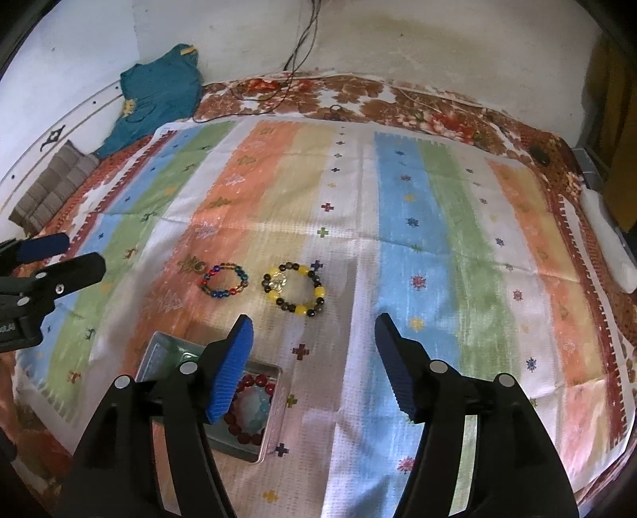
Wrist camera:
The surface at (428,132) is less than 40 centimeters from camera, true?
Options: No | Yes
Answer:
No
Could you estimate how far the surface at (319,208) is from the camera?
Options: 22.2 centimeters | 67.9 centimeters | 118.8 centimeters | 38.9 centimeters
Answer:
38.9 centimeters
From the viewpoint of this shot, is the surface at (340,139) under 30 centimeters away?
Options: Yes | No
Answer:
No
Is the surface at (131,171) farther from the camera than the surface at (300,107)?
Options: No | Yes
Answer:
No
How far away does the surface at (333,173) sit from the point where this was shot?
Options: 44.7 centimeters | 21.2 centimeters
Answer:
44.7 centimeters
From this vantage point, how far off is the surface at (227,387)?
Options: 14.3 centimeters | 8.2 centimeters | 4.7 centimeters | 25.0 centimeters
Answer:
8.2 centimeters
